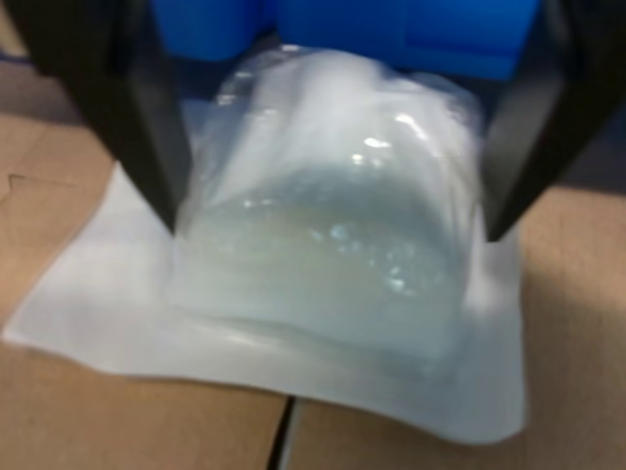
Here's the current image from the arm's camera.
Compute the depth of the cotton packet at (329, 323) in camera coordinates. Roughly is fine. Somewhere near 10 centimeters.
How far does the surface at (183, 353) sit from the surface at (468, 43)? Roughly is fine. Looks like 9 centimeters.
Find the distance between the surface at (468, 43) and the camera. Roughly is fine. Somewhere near 13 centimeters.
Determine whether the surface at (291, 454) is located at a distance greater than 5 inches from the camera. no
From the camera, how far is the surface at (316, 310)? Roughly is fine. I'd estimate 10 centimeters.
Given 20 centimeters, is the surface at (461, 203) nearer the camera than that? yes
